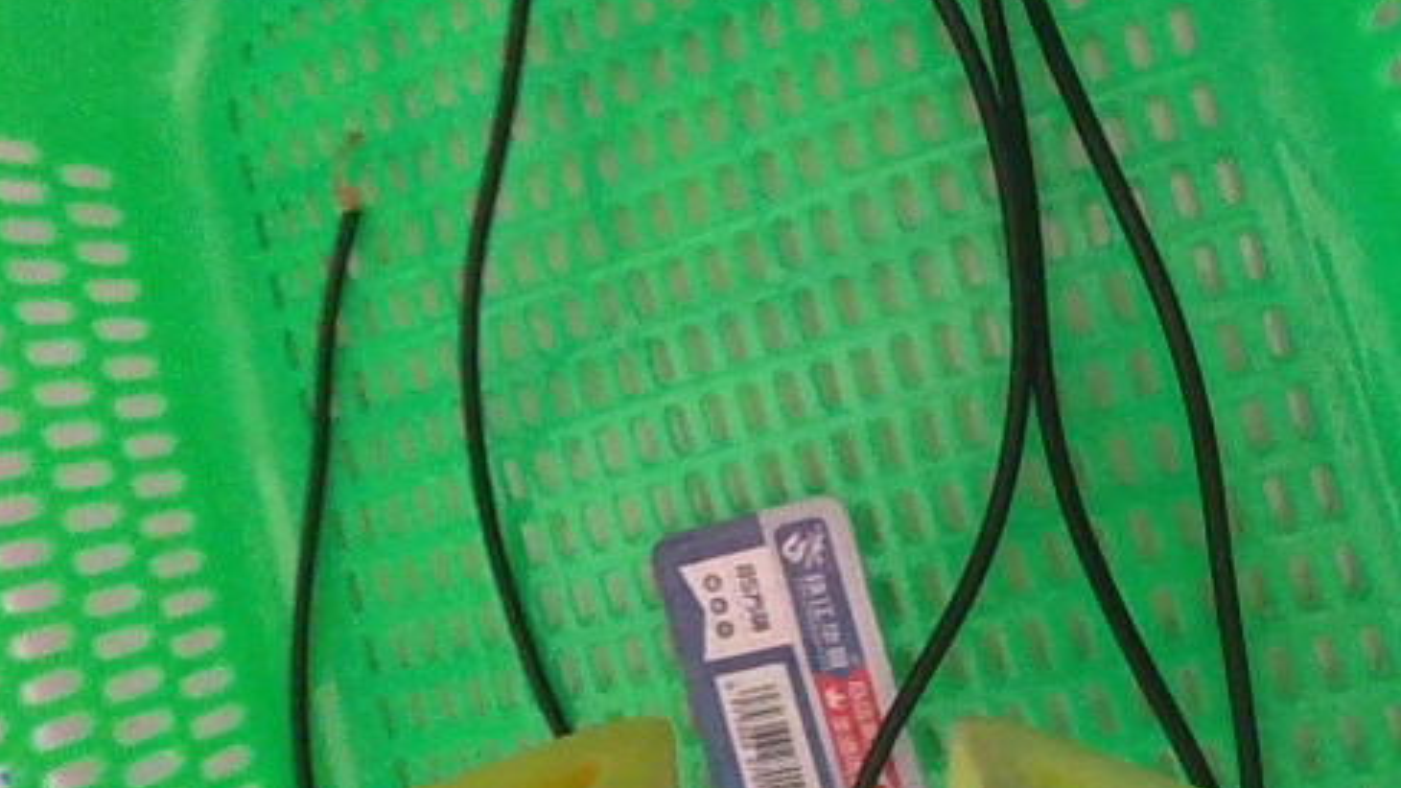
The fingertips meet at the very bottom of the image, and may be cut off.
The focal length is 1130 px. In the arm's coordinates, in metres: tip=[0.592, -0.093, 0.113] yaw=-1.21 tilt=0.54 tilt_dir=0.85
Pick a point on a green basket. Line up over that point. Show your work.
Green basket: pixel (58, 257)
Going straight down, the gripper lands at: (954, 594)
Offset right in the image ≈ -0.153 m
Offset up in the image ≈ 0.053 m
Image right, in the arm's axes = (cos(yaw), sin(yaw)) = (cos(-1.21), sin(-1.21)) = (0.353, -0.936)
Image up, in the arm's axes = (-sin(yaw), cos(yaw)) = (0.936, 0.353)
Move = offset right · image right + offset up · image up = -0.153 · (0.353, -0.936) + 0.053 · (0.936, 0.353) = (-0.004, 0.162) m
New position = tip + move = (0.592, -0.093) + (-0.004, 0.162) = (0.588, 0.069) m
Length of the move = √((-0.004)² + 0.162²) = 0.162 m
Lined up before the move (within 0.02 m)? 0.162 ≥ 0.02, so no
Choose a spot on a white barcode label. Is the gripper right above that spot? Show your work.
White barcode label: pixel (775, 674)
Going straight down, the gripper lands at: (954, 594)
Offset right in the image ≈ -0.029 m
Offset up in the image ≈ -0.015 m
Image right, in the arm's axes = (cos(yaw), sin(yaw)) = (cos(-1.21), sin(-1.21)) = (0.353, -0.936)
Image up, in the arm's axes = (-sin(yaw), cos(yaw)) = (0.936, 0.353)
Move = offset right · image right + offset up · image up = -0.029 · (0.353, -0.936) + (-0.015) · (0.936, 0.353) = (-0.024, 0.022) m
New position = tip + move = (0.592, -0.093) + (-0.024, 0.022) = (0.568, -0.071) m
Length of the move = √((-0.024)² + 0.022²) = 0.033 m
Lined up (within 0.02 m)? 0.033 ≥ 0.02, so no
